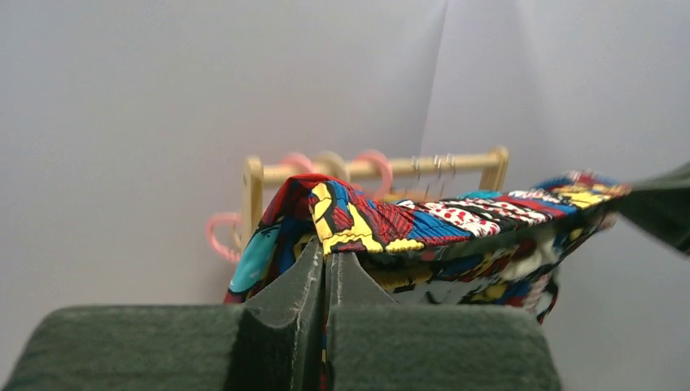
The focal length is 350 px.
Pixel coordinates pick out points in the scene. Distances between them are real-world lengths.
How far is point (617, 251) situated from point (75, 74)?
1098 millimetres

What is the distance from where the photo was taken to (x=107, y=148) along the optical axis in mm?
630

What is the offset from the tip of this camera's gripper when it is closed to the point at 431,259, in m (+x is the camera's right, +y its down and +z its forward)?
(0.045, 0.009, 0.012)

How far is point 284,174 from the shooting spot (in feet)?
1.58

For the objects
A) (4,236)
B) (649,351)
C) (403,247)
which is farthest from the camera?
(649,351)

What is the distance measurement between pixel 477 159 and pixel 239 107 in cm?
49.8

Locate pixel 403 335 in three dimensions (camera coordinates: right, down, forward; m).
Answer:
(0.005, 0.012, 0.032)

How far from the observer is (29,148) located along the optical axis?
568mm

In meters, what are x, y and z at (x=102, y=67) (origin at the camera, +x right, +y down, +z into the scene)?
(-0.413, -0.222, 0.584)

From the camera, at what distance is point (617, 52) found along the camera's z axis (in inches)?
27.75

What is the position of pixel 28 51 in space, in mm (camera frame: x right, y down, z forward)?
(-485, -224, 529)

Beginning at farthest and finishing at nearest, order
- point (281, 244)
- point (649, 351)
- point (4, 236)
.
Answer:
1. point (649, 351)
2. point (4, 236)
3. point (281, 244)

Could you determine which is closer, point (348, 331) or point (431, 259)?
point (348, 331)

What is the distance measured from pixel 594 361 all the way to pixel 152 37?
3.787 ft

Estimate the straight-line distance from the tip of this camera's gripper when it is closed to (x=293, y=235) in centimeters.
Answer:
2.7

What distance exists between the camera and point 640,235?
72.4 centimetres

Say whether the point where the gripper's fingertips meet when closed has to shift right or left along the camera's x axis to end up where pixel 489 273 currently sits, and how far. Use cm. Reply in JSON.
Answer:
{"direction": "right", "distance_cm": 9.1}

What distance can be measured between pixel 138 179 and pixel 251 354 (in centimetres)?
75.4

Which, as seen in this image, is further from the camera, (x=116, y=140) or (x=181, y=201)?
(x=181, y=201)

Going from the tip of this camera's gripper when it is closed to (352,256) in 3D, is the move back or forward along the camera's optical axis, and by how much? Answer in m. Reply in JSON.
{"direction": "back", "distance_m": 0.033}

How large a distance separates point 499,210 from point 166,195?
26.96 inches

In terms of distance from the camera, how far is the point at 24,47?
0.53 m

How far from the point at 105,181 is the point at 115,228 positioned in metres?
0.10

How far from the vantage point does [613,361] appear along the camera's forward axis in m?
0.79

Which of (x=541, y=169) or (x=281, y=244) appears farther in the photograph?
(x=541, y=169)

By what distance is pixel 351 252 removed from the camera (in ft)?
0.40

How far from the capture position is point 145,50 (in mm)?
609
